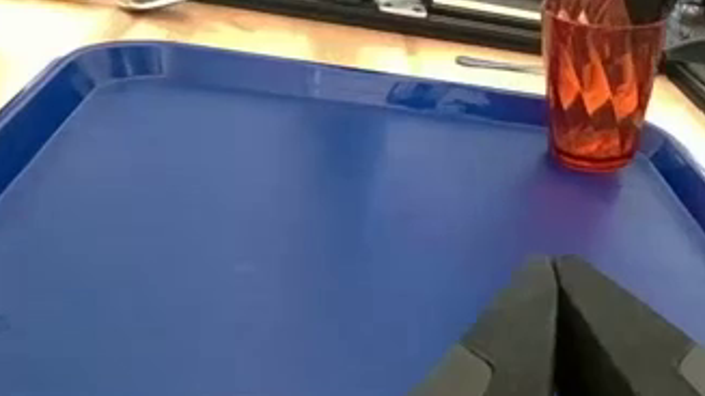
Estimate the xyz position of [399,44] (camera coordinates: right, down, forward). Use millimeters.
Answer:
(47, -150, 674)

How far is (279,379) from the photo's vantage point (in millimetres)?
291

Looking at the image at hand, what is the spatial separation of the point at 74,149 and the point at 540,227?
272mm

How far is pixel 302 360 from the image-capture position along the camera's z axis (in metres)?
0.302

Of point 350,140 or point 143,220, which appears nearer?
point 143,220

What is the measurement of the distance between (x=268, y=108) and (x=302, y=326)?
0.748 feet

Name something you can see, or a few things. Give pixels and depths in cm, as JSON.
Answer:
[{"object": "tray floor", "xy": [220, 246], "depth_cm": 36.3}]

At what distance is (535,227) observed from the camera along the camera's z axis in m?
0.416

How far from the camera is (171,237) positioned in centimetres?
36.5

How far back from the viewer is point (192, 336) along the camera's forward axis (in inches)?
12.12

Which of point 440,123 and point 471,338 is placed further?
point 440,123

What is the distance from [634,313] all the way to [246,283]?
0.277m

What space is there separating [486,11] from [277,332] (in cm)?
54.0

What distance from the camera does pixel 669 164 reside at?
1.624ft

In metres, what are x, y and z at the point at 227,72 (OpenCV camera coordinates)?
(-0.089, -0.093, 0.533)

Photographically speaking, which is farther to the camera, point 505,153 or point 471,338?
point 505,153

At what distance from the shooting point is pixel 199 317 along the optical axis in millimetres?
318

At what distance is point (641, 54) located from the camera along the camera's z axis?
44.4cm
